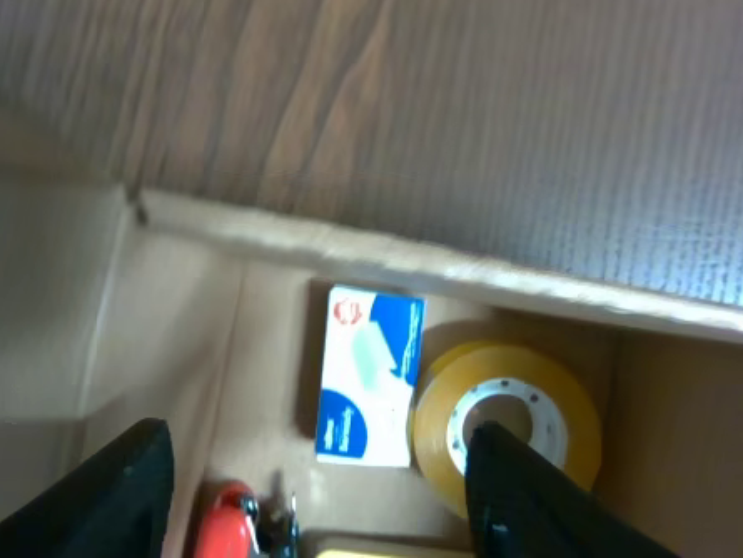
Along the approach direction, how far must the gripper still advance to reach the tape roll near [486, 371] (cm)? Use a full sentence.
The approach depth from the fingertips to the tape roll near [486, 371] is about 6.3 cm.

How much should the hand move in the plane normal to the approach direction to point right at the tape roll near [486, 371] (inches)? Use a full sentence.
To center the tape roll near [486, 371] on the tool axis, the gripper moves 2.1 in to the right and 1.3 in down.

